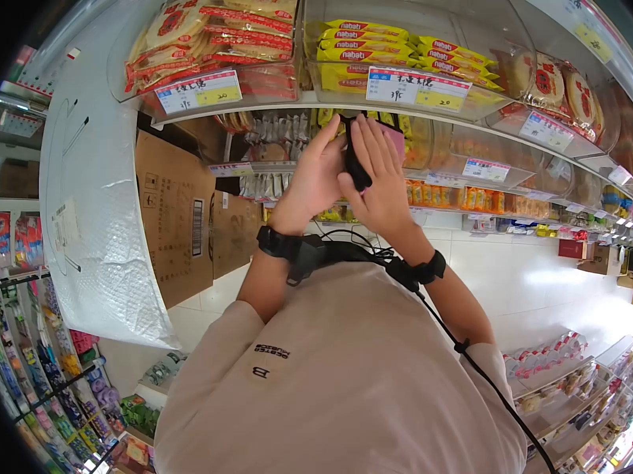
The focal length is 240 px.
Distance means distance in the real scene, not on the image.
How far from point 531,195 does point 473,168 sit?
30.8 cm

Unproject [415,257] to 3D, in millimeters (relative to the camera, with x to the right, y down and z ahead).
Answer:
(150, 31, 348)

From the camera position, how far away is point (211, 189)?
0.574 meters

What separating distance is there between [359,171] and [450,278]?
0.217 meters

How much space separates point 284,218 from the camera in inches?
12.81

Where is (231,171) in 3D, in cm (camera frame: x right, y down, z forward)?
(-19.4, -14.7, 51.1)

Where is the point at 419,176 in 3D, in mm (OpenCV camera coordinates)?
(257, -155, 563)

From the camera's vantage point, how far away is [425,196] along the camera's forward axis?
2.620 ft

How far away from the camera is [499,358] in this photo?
9.78 inches

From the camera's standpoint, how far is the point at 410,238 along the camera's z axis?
0.352m

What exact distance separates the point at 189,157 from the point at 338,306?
42.3 cm

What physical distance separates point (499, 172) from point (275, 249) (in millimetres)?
429

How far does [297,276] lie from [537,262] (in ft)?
6.888

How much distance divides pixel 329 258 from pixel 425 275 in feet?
0.797

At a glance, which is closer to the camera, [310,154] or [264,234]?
[310,154]

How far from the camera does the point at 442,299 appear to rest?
1.129 feet

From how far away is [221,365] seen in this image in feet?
0.738

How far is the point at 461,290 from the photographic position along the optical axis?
0.331 m

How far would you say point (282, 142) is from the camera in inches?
27.76
